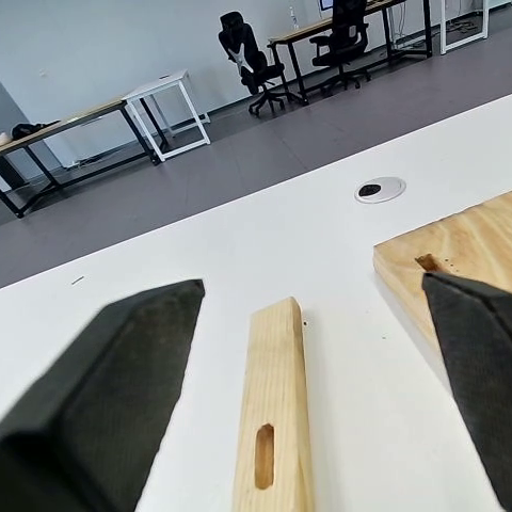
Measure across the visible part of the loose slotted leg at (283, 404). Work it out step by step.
Physical size: about 4.0 cm
Opposite edges: (241, 404), (307, 404)
Size in the image = 307 - 241 = 66 px
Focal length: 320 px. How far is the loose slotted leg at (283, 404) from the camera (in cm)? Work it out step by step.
Depth = focal length * physical size / size in the image = 320 * 4.0 / 66 = 19.4 cm
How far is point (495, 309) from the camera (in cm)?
6.6
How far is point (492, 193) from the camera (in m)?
0.323
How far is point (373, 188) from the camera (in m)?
0.388
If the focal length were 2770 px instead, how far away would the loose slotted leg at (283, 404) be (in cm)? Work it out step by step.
Depth = focal length * physical size / size in the image = 2770 * 4.0 / 66 = 167.9 cm
